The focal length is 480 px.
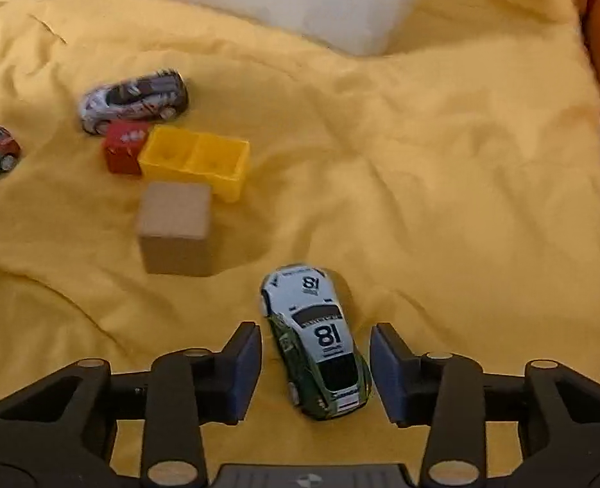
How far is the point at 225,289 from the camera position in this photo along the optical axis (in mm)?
200

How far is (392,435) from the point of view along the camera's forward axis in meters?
0.17

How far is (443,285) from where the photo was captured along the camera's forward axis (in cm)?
20.3

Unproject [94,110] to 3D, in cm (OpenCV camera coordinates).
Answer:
(-11.7, -7.4, 24.5)

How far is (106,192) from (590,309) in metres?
0.24

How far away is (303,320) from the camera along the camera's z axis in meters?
0.17

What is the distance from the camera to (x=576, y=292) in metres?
0.20

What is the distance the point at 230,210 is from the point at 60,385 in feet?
0.49

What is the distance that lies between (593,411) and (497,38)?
34.2 cm

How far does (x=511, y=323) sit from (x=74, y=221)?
0.21 m

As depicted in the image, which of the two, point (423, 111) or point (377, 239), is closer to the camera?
point (377, 239)

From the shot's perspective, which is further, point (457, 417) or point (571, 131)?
point (571, 131)

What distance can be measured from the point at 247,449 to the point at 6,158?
19.8cm

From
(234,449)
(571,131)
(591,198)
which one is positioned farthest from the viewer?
(571,131)

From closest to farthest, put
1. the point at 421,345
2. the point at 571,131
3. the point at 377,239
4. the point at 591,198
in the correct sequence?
the point at 421,345, the point at 377,239, the point at 591,198, the point at 571,131

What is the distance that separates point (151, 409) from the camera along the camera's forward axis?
74mm

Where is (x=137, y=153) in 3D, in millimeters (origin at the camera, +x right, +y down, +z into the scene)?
(-81, -44, 227)

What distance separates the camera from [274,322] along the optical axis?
177 millimetres

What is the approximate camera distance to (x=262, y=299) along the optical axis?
193 mm

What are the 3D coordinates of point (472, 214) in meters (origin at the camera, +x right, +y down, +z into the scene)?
(0.086, -0.015, 0.229)

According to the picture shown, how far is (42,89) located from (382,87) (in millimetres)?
218

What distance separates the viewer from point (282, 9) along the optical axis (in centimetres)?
30.8
